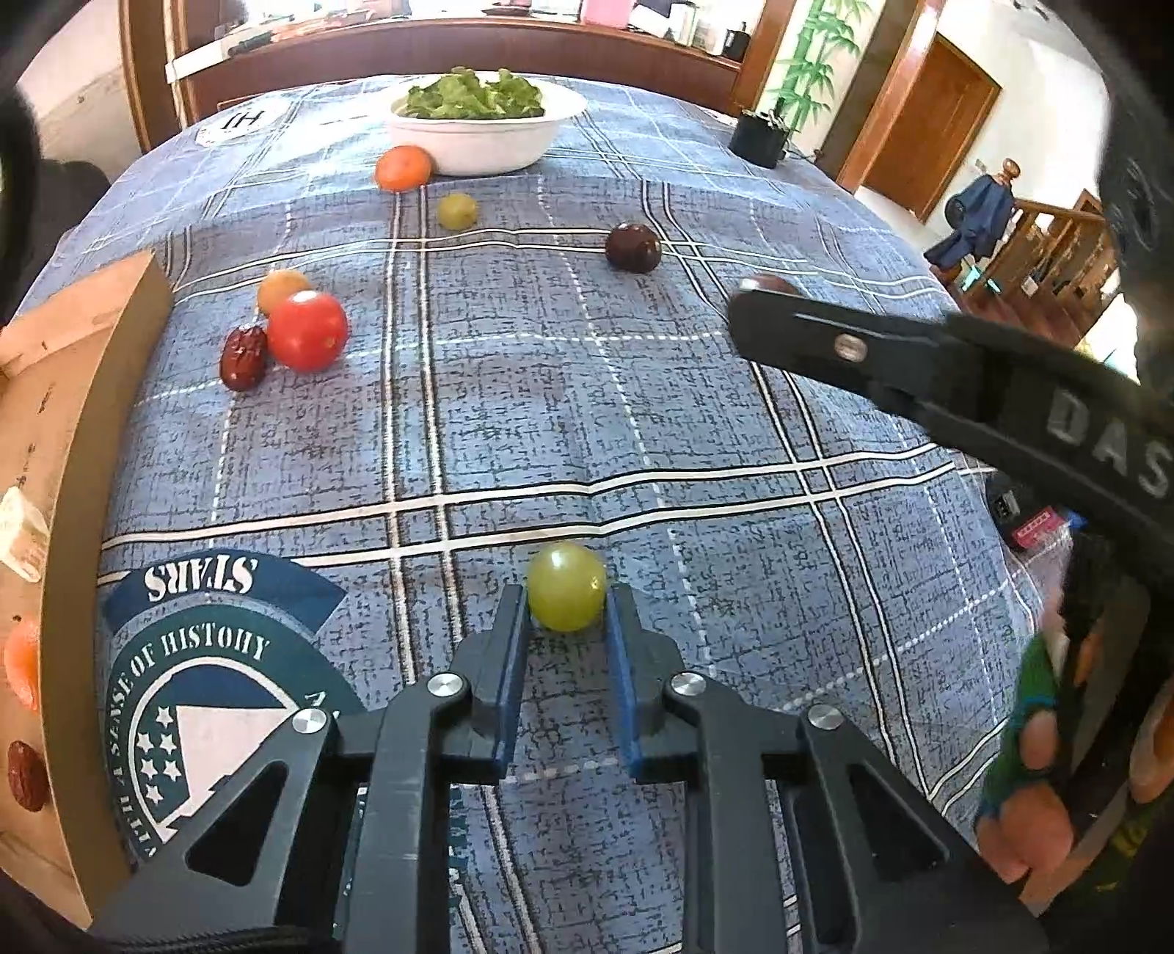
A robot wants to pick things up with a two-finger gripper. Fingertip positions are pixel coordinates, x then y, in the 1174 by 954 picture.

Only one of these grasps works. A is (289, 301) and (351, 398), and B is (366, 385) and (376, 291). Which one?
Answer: A

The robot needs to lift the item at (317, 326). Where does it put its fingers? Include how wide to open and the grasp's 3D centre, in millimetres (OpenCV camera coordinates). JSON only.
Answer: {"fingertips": [[279, 402], [341, 298]], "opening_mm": 58, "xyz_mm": [-101, -54, 154]}

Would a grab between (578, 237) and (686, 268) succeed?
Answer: Yes

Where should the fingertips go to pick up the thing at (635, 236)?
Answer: [[575, 227], [693, 285]]

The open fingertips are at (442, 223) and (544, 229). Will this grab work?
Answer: No

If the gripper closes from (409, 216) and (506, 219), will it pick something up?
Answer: Yes

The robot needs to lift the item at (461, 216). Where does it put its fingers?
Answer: [[401, 222], [512, 213]]

